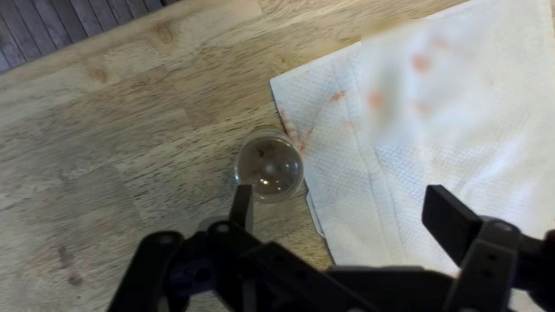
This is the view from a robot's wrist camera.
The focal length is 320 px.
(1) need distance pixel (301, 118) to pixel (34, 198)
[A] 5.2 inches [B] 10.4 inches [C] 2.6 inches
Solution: [B] 10.4 inches
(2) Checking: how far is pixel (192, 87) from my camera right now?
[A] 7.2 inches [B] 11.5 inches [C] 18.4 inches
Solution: [B] 11.5 inches
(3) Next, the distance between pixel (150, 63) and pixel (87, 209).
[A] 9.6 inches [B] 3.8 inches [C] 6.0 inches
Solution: [C] 6.0 inches
